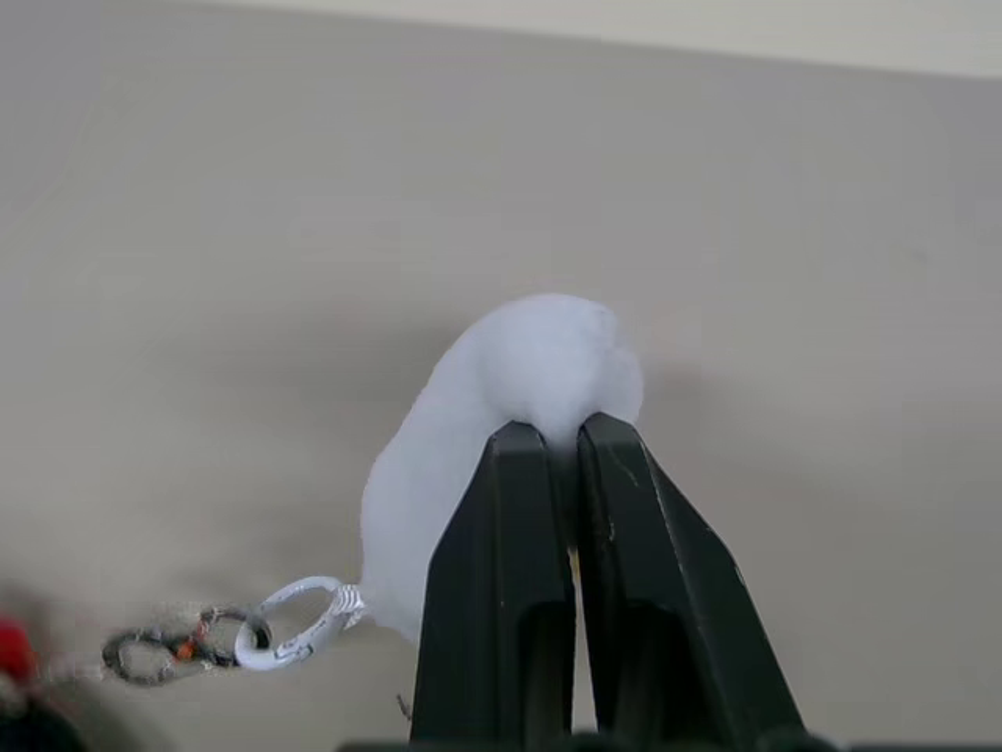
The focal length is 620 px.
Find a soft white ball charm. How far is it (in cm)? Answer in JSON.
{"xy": [517, 376], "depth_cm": 9.6}
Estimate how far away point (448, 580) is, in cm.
6.7
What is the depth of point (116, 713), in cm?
12.7
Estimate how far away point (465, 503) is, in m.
0.075
